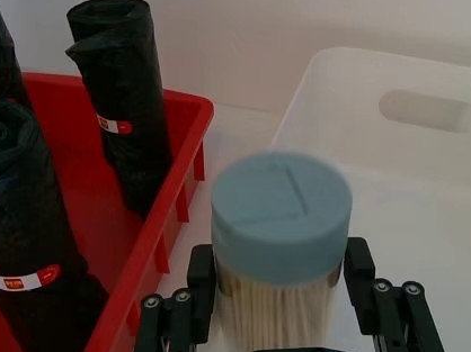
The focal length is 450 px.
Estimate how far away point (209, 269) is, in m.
0.148
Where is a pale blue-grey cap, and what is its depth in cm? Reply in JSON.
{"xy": [280, 204], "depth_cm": 13.3}
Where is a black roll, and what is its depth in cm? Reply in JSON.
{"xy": [112, 52], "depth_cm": 25.4}
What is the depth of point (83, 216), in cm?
34.5
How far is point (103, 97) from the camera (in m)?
0.275
